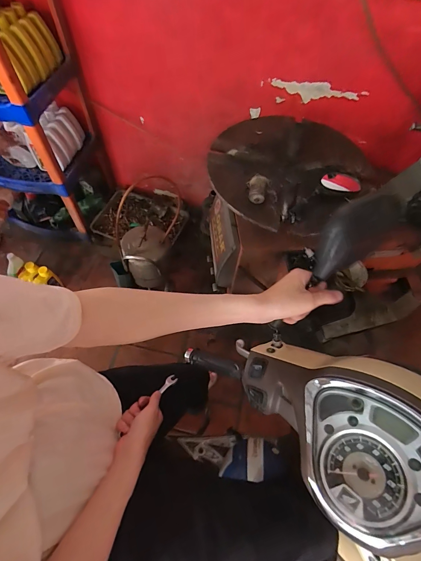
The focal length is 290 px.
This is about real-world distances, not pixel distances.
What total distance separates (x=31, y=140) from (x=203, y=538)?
5.129ft

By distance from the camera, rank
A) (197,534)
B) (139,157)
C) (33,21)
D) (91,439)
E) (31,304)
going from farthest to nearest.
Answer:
(139,157)
(33,21)
(91,439)
(197,534)
(31,304)

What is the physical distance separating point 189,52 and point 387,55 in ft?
2.451

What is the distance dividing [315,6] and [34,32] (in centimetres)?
105.8

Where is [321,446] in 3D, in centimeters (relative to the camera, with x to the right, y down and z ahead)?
(14.5, 21.7, 37.8)

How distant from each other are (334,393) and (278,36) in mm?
1213

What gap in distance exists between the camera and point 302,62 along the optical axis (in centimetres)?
109.1

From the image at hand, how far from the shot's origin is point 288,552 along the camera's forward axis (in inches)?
16.65

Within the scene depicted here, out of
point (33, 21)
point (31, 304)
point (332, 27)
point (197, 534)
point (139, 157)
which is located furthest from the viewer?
point (139, 157)

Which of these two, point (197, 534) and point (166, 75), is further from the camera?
point (166, 75)

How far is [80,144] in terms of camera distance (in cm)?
147.7

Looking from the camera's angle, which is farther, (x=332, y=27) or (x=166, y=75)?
(x=166, y=75)

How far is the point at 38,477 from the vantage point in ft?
1.260

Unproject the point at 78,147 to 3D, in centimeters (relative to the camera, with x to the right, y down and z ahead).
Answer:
(-67.0, -67.7, 146.6)

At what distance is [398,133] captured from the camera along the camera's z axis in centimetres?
123.0

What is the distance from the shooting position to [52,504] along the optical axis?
1.246ft

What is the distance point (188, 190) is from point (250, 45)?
859 millimetres

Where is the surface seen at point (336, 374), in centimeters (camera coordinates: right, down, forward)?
(17.3, 13.0, 39.8)

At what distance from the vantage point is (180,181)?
175.2 cm

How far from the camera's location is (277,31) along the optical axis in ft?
3.347

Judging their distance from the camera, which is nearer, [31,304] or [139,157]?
[31,304]

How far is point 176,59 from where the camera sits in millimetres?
1247

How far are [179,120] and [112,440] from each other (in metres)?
1.428
